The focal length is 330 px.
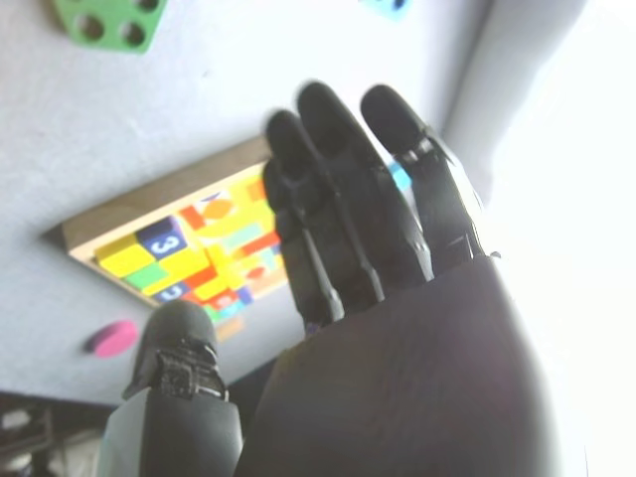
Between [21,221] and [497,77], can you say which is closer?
[21,221]

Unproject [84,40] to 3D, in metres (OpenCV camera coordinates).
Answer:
(-0.126, -0.105, 0.157)

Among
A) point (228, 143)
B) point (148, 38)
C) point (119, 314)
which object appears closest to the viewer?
point (148, 38)

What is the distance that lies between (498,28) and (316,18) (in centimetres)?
19.3

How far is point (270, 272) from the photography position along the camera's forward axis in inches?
18.11

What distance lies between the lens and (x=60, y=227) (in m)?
0.243

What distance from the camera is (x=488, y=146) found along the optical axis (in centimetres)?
38.0

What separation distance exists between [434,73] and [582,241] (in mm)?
259

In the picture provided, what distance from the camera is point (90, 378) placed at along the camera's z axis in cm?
44.9

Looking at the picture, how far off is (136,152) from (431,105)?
310mm

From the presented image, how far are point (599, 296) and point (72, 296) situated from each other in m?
0.595

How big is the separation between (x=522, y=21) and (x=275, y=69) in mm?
226

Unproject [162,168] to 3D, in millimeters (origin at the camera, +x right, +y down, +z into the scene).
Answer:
(-137, -66, 252)

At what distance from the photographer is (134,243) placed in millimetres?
252

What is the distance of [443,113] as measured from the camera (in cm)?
40.6

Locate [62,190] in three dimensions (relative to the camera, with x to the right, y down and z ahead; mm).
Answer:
(-191, -44, 222)

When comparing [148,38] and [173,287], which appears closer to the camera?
[148,38]

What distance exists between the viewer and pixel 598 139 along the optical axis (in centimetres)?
29.8

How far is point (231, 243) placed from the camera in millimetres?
361

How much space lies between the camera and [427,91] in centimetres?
36.0

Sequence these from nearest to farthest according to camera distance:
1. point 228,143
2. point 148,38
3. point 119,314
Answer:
point 148,38 < point 228,143 < point 119,314

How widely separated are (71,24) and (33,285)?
0.744ft
